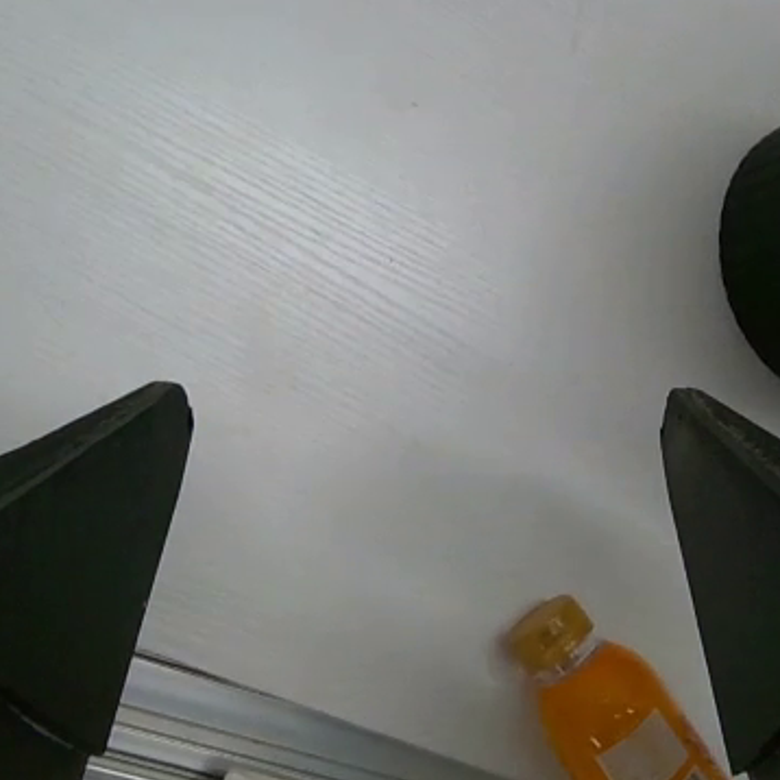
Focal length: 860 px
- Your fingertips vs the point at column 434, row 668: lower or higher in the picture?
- The fingertips are higher in the picture.
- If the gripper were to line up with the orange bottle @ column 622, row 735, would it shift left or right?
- Confirmed: right.
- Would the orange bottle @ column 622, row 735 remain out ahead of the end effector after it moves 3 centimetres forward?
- No.
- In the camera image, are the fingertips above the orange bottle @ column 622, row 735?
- Yes.
